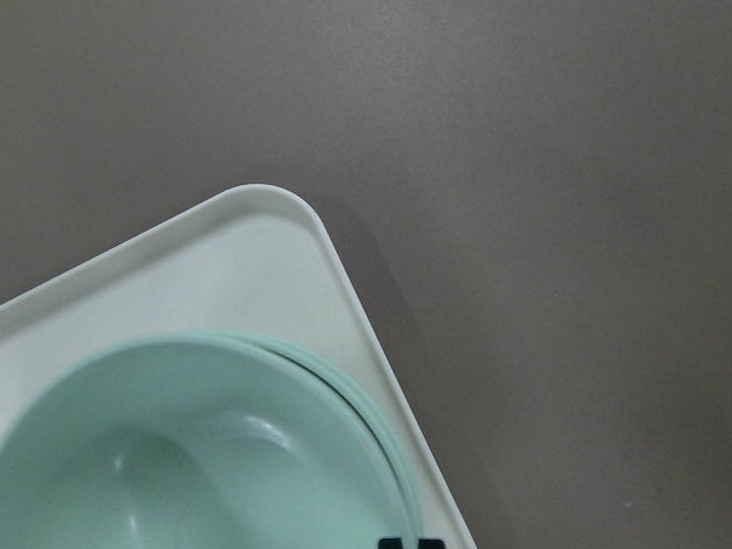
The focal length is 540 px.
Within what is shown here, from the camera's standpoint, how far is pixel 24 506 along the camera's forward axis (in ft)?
0.61

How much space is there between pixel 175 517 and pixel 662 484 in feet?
0.65

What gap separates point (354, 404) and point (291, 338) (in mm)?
44

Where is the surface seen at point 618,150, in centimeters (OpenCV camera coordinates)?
(11.0, -5.4, 23.6)

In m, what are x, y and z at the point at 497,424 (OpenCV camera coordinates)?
(0.056, 0.064, 0.230)

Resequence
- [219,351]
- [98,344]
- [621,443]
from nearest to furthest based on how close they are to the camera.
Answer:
[219,351] → [621,443] → [98,344]

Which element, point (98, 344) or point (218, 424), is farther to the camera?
point (98, 344)

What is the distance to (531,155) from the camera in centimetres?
24.1

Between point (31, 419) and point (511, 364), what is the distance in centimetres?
18.4

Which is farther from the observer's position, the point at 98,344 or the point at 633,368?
the point at 98,344

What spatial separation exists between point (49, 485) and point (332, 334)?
0.12 metres

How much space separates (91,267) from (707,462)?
280 mm

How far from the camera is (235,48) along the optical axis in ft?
0.86

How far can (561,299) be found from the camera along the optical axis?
0.23m

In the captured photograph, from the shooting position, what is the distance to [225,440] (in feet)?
0.72

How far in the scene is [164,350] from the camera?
0.19 meters

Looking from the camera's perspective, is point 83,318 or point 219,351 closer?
point 219,351

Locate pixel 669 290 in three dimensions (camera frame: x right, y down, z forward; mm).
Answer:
(127, 7, 228)

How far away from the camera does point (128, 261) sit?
25.4 centimetres

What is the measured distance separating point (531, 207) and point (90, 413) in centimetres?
19.5

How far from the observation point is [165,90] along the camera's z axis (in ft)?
0.87

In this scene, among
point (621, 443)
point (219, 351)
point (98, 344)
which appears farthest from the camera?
point (98, 344)

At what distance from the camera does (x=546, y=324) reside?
23.2 centimetres
